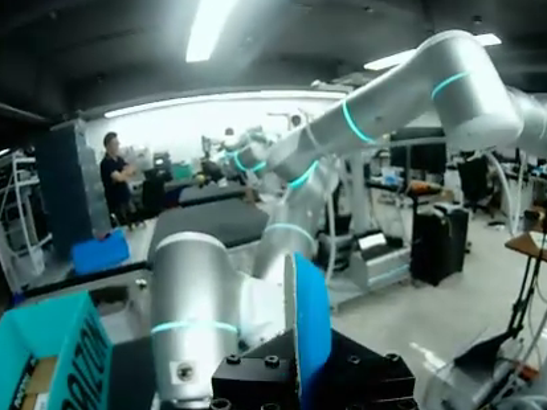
For this image, is the camera closer to the spot at (106, 66) or not, when compared with the spot at (272, 107)?
Yes.

Which of the two, the spot at (231, 87) or the spot at (462, 262), is further from the camera?
The spot at (231, 87).

If you measured from the camera, would the spot at (249, 332) or the spot at (388, 318) be closer?
The spot at (249, 332).

Depth reading at the spot at (96, 81)? Give it in centimetres. A rough figure will do. Write numbers in words.
Three hundred sixty-four centimetres.

how far apart the spot at (462, 262) and the spot at (249, 332)
Give it in centimetres. A rough figure will do. Write numbers in words.
Two hundred forty-two centimetres.

